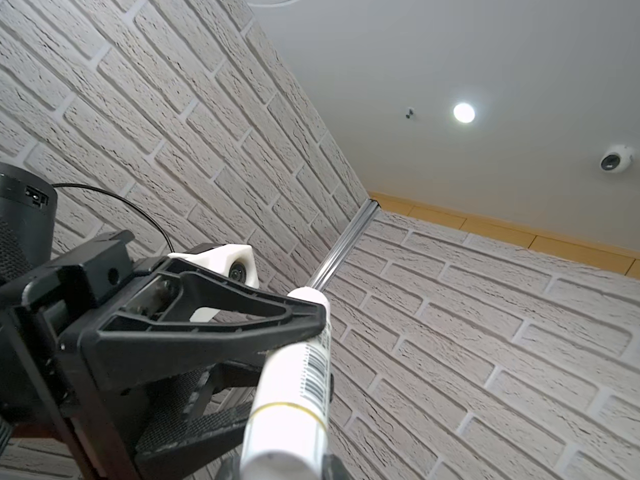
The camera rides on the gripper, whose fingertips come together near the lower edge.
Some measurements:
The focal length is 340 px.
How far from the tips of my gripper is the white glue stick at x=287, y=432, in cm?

1.5 cm

